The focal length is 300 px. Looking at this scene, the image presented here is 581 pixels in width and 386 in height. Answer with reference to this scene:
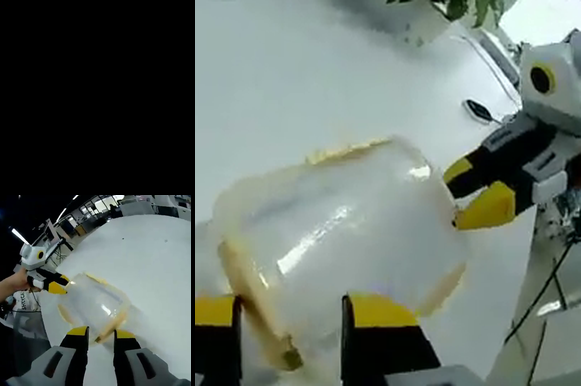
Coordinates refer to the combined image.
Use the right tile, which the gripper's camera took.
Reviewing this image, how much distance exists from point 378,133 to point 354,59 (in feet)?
0.454

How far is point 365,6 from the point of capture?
1.822 feet

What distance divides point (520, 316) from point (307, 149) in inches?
100.73

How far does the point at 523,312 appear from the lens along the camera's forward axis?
229.1cm

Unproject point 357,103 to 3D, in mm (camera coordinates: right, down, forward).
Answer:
(-34, -106, 350)

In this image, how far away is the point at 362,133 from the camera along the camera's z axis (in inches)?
12.88

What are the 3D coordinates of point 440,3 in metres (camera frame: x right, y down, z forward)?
(0.134, -0.376, 0.536)

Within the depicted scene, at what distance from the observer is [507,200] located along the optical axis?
0.203 m

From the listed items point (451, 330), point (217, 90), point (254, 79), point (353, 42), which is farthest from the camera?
point (353, 42)

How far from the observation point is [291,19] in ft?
1.165

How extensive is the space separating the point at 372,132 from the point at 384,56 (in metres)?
0.212

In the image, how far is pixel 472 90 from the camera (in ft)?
2.508

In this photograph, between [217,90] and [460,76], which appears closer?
[217,90]

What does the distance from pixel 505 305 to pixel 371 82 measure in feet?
1.200

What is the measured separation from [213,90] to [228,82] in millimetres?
22

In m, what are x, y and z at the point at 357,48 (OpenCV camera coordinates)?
(-0.039, -0.224, 0.433)

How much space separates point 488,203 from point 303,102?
0.202m

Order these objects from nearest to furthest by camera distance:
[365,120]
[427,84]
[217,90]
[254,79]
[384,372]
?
[384,372], [217,90], [254,79], [365,120], [427,84]

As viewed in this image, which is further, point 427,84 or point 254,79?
point 427,84

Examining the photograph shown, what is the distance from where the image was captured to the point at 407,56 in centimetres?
55.9

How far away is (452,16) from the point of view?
1.797ft

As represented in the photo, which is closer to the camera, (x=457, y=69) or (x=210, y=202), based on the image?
(x=210, y=202)

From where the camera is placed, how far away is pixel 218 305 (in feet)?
0.298
